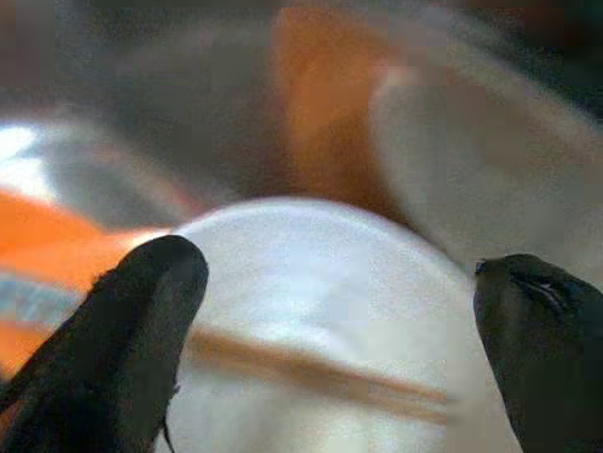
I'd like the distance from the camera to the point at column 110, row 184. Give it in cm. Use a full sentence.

The z-distance from the camera to the point at column 110, row 184 is 30 cm.

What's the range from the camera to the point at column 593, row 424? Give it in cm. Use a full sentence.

The distance between the lens and the point at column 593, row 424 is 7 cm.

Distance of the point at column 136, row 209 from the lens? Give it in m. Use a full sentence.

The point at column 136, row 209 is at a depth of 0.29 m.

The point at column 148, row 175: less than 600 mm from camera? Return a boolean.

true

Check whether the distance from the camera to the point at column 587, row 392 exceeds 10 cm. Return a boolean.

false

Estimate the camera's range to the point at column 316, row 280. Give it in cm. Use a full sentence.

The depth of the point at column 316, row 280 is 22 cm.

